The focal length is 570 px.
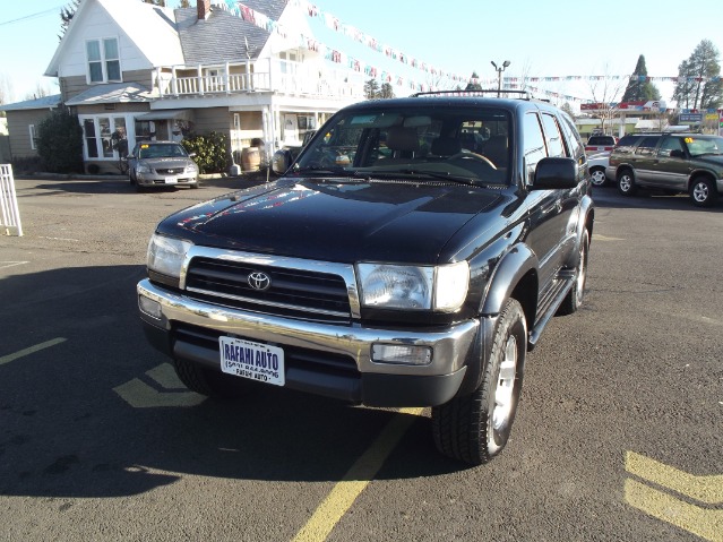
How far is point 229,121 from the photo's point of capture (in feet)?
77.0

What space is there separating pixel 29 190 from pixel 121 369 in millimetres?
17280

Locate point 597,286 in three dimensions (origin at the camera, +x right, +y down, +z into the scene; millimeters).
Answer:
(2771, 186, 6724)

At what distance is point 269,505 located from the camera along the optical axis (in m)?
2.73

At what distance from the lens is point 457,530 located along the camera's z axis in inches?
101

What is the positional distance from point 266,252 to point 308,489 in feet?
3.92

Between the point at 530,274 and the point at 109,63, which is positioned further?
the point at 109,63

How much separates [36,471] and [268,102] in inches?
803

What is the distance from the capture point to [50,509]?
2705 millimetres

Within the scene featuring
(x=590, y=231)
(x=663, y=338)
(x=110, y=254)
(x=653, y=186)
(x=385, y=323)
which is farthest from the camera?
(x=653, y=186)

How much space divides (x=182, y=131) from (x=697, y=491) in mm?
23564

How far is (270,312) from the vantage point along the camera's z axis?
2745 millimetres

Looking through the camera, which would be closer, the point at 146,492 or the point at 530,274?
the point at 146,492

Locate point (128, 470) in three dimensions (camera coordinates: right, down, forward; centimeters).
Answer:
(-122, 104, 301)

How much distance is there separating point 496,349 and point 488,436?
485 millimetres

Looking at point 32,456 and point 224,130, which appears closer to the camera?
point 32,456

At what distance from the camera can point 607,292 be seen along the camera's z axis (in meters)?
6.46

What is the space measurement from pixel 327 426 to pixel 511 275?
1456 millimetres

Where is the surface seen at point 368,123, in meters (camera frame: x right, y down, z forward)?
(0.05, -1.10, 4.28)

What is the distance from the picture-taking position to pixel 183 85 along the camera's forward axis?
24476mm

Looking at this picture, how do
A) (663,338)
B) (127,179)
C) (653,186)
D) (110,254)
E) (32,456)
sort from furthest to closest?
(127,179) → (653,186) → (110,254) → (663,338) → (32,456)

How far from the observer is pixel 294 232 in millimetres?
2727

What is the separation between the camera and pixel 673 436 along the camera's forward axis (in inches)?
131
